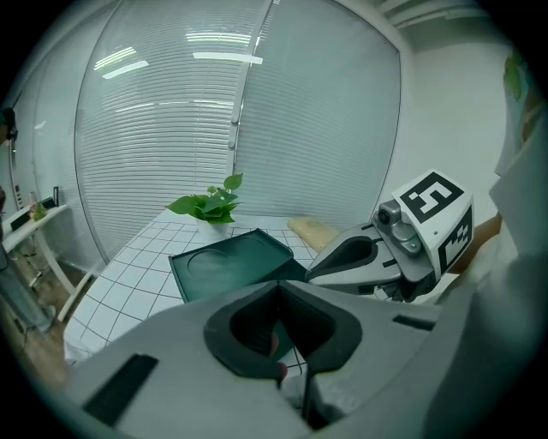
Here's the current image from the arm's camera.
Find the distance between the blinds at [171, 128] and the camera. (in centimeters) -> 42cm.
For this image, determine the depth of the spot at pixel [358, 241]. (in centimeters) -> 15cm.
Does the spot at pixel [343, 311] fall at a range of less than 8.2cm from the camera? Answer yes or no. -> Yes.
